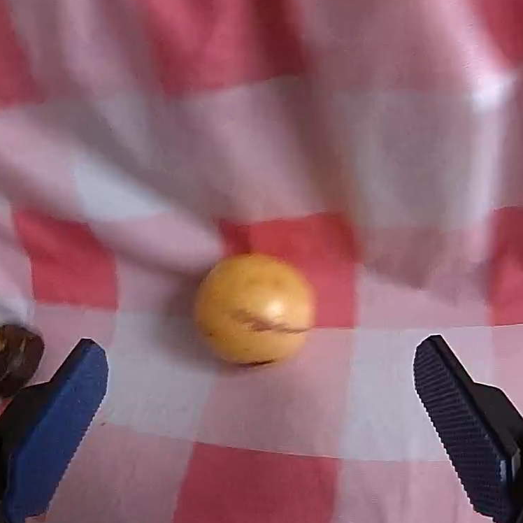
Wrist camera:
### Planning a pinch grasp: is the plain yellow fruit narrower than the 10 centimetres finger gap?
Yep

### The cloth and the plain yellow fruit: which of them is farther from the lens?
The plain yellow fruit

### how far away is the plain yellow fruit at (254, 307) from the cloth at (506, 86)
11 centimetres

